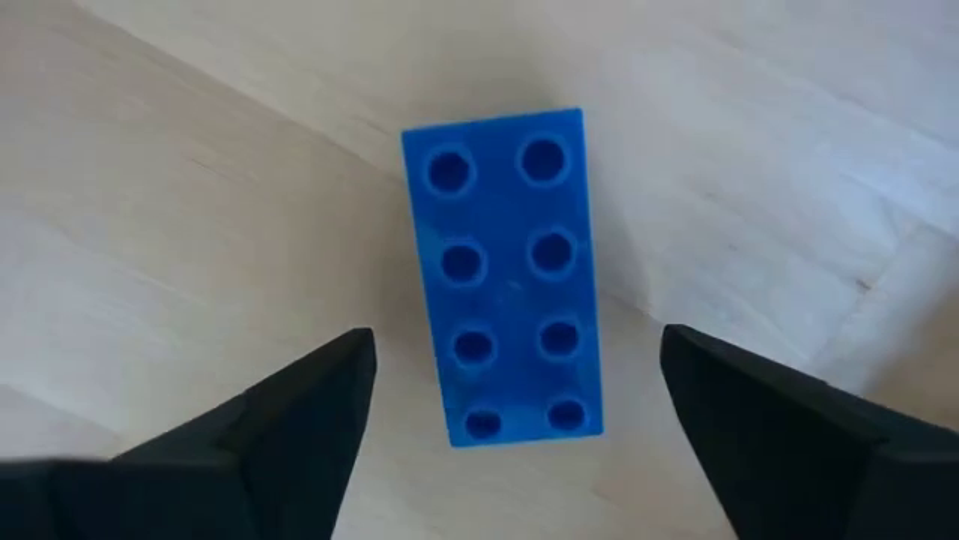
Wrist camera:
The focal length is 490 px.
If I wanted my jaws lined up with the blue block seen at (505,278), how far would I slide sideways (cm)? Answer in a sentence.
It comes to 0.5 centimeters to the left.
